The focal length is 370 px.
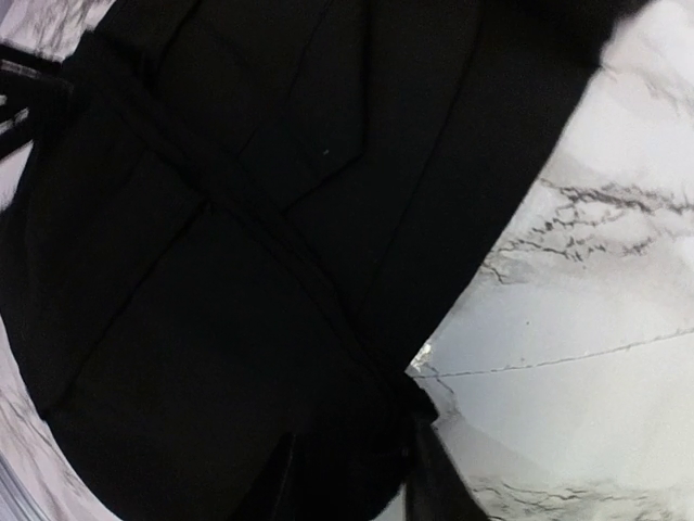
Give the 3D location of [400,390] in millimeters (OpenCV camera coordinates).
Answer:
(19, 39, 106)

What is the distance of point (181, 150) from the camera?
5.13 inches

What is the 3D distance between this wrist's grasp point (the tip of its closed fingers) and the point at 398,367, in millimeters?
29

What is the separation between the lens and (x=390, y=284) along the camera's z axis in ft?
0.360

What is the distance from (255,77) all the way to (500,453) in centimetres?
15.5

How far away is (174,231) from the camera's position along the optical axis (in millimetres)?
129

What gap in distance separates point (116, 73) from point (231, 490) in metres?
0.187

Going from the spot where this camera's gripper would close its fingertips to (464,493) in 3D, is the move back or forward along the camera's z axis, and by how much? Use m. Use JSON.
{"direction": "back", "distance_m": 0.029}

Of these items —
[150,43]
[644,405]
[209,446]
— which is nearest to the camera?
[644,405]

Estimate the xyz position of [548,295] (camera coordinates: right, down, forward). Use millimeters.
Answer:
(63, 11, 99)

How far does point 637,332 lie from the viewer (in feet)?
0.291

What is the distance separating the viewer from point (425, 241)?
108 millimetres

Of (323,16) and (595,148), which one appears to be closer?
(595,148)

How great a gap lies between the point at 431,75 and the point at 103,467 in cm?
21.3

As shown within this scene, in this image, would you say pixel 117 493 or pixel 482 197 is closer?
pixel 482 197

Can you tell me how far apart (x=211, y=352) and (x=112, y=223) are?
7.2 cm

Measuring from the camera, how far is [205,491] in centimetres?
11.8

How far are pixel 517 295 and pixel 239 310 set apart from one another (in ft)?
0.288

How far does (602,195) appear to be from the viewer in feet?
0.314

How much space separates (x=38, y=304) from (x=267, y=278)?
0.439 feet

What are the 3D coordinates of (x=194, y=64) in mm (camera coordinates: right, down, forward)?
(-61, -81, 136)

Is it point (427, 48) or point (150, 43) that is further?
point (150, 43)

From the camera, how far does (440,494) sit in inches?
2.58

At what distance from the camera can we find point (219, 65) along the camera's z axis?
0.132 m

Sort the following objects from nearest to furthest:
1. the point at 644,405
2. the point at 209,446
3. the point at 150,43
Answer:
the point at 644,405
the point at 209,446
the point at 150,43

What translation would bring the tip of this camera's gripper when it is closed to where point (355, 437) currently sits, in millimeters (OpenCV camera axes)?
(4, 3, 12)

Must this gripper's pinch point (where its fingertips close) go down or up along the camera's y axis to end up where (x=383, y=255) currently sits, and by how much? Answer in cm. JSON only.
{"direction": "up", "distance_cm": 5.2}
